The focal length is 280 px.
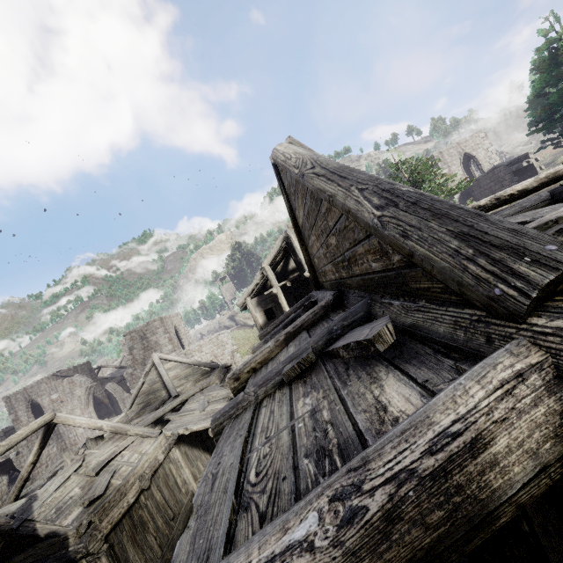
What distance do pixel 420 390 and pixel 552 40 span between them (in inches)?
1208

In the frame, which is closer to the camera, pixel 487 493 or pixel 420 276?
pixel 487 493

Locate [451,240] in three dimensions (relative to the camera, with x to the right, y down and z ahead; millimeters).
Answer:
(900, -216, 1488)

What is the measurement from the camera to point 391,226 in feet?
6.40

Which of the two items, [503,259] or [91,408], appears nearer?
[503,259]

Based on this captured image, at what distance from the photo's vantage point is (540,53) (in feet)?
65.4

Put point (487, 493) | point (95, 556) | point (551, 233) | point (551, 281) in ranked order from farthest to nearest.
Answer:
point (95, 556) > point (551, 233) > point (551, 281) > point (487, 493)

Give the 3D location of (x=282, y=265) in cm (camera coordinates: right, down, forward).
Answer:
(12, -147, 2538)

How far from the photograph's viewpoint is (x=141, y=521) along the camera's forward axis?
392 inches

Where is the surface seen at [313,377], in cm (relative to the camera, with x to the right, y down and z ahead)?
(31, 93, 272)

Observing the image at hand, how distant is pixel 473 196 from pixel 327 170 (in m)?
33.0

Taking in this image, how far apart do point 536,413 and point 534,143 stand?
9451 centimetres

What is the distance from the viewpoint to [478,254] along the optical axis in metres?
1.34

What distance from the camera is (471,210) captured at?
156cm

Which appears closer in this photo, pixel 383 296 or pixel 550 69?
pixel 383 296

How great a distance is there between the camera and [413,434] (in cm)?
109

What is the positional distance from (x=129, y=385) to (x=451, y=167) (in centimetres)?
4153

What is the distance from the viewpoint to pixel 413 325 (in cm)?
209

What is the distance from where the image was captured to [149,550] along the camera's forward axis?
9766 mm

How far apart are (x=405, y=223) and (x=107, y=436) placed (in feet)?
52.7

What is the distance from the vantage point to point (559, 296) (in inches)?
44.1

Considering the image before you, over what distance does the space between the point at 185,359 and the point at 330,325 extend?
21321mm

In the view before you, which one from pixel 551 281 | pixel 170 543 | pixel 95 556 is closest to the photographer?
pixel 551 281
